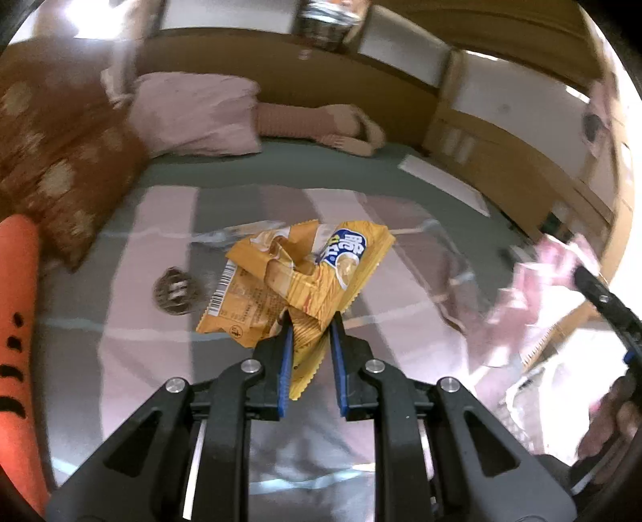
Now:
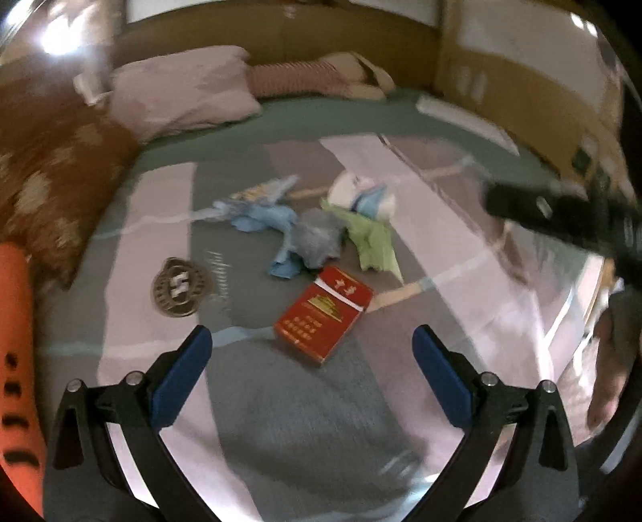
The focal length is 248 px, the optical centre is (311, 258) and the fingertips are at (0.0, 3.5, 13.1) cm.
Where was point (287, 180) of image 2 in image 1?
[273, 224]
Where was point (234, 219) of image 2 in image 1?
[226, 248]
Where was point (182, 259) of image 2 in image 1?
[181, 270]
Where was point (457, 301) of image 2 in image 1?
[393, 335]
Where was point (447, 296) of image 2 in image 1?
[385, 331]
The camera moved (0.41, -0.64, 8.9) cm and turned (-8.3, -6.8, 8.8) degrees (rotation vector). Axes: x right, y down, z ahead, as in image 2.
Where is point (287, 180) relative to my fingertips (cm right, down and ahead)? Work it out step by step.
Match in image 1: (273, 224)
Lens distortion: too large to triangulate
Estimated depth ≈ 32.4 cm
Right of the camera ≈ -3.2 cm
Down from the camera ≈ -10.6 cm
From the fingertips = (right, down, depth) - fingertips = (-3.2, -10.6, 32.4) - (0.0, 3.5, 13.1) = (-3.2, -14.1, 19.3) cm
Between the fingers? no
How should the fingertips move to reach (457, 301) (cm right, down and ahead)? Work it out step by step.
Match in image 1: (393, 335)
Lens distortion: too large to triangulate
Estimated depth ≈ 25.8 cm
Right of the camera ≈ 17.7 cm
Down from the camera ≈ 5.1 cm
From the fingertips = (right, down, depth) - fingertips = (17.7, 5.1, 25.8) - (0.0, 3.5, 13.1) = (17.7, 1.6, 12.7) cm
Between the fingers? no
